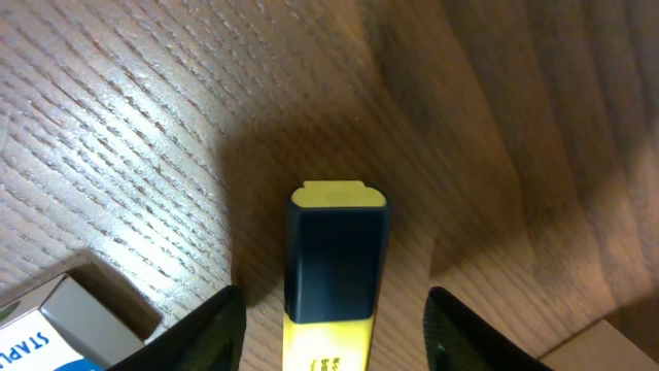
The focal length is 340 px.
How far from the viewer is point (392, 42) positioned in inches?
2.99

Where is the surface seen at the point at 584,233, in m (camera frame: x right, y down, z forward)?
(0.082, 0.015, 0.108)

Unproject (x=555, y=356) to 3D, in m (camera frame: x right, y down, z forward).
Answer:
(0.086, 0.066, 0.128)

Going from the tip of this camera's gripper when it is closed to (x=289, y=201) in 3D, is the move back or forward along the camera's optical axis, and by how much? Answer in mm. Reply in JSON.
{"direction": "back", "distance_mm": 20}

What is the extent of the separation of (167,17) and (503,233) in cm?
10.5

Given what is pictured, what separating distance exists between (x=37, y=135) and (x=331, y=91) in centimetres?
6.6

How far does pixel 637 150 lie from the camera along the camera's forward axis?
0.322 feet

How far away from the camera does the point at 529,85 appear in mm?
85

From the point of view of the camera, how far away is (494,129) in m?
0.088

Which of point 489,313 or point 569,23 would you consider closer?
point 569,23

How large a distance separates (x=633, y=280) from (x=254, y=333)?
13.6 centimetres

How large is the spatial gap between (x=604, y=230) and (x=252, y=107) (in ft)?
0.385

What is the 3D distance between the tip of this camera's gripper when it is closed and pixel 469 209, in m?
0.049

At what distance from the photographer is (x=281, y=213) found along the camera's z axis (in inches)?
3.50

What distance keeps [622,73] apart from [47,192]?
0.483ft

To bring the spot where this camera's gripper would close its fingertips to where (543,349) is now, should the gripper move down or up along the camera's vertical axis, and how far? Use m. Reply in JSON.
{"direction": "down", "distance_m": 0.030}

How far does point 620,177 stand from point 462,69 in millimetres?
65

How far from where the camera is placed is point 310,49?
7.4 cm

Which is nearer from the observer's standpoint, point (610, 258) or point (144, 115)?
point (144, 115)

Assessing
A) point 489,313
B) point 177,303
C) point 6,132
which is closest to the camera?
point 6,132

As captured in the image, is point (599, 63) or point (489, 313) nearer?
point (599, 63)

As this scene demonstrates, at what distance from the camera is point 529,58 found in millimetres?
82

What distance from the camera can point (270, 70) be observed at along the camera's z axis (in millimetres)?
75

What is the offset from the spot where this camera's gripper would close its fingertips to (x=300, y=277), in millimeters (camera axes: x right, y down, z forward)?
(-6, -13, -19)

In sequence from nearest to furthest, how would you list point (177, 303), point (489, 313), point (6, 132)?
point (6, 132) < point (177, 303) < point (489, 313)

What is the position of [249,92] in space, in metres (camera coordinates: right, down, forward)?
(-0.019, -0.021, 0.076)

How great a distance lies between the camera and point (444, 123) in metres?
0.086
